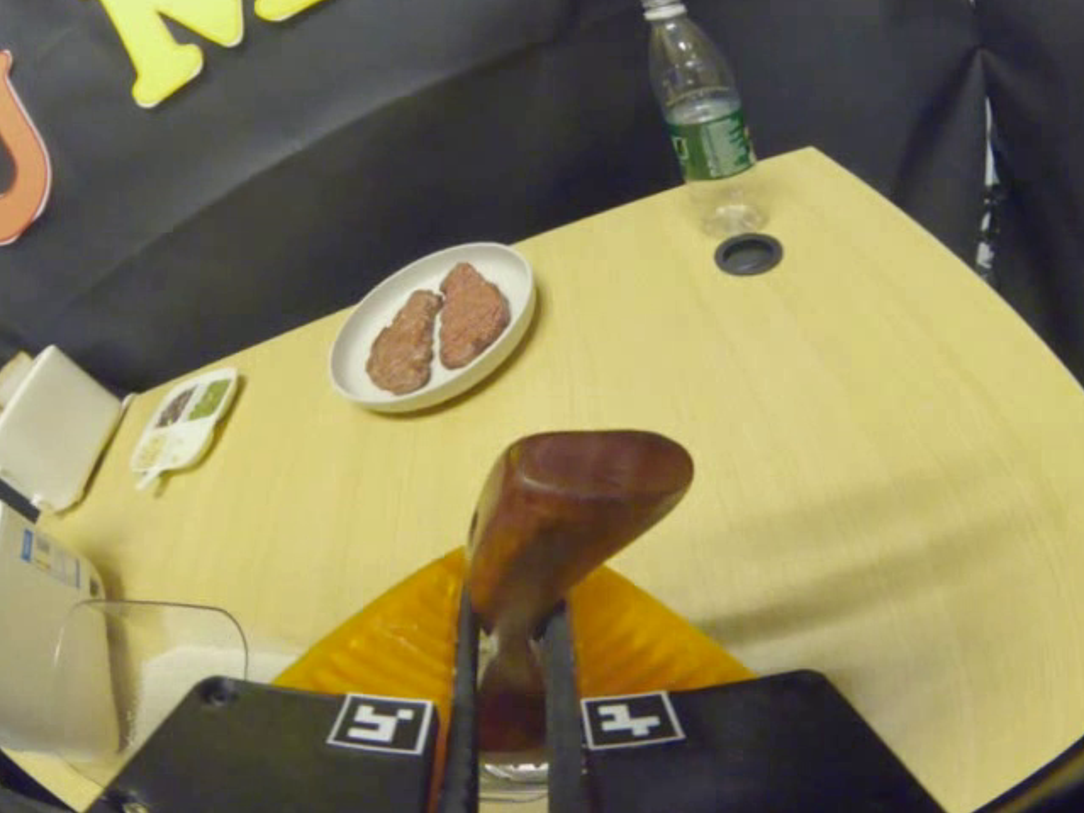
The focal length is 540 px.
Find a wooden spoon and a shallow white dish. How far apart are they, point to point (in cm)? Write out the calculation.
Wooden spoon: at (586, 486), depth ~ 7.4 cm
Shallow white dish: at (494, 257), depth ~ 48.5 cm
Gap across the image ~ 11.0 cm
Depth gap = 48.5 - 7.4 = 41.1 cm
Total distance = sqrt(gap across the image**2 + depth gap**2) = sqrt(11.0**2 + 41.1**2) = 42.5 cm
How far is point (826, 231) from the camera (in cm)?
35.0
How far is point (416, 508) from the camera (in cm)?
32.6
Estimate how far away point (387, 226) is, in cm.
61.4
